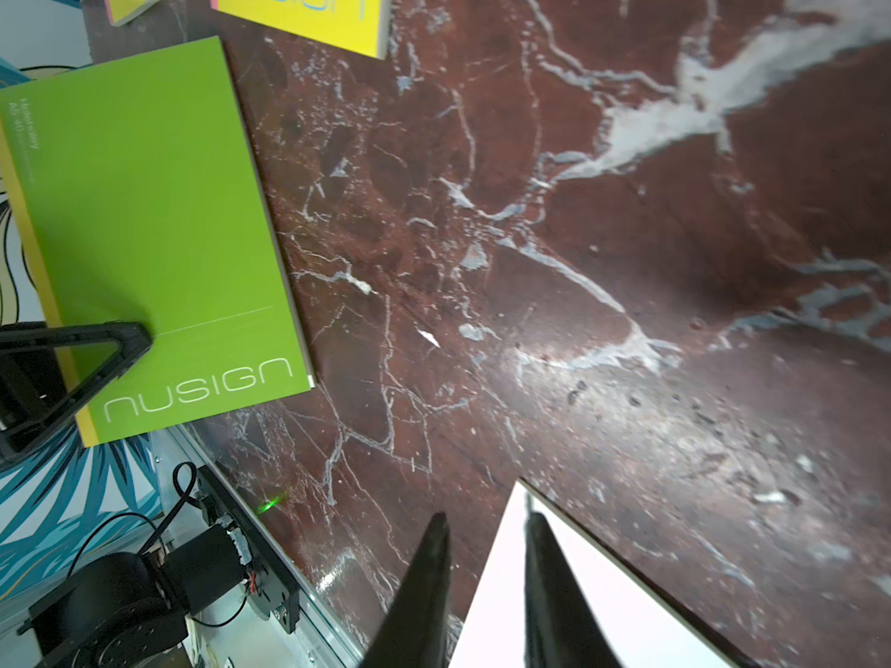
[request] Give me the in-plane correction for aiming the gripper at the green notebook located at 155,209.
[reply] To center the green notebook located at 155,209 on the tool axis, the gripper moves 208 mm left and 24 mm up.
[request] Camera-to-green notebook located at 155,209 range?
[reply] The range from the camera to the green notebook located at 155,209 is 253 mm.
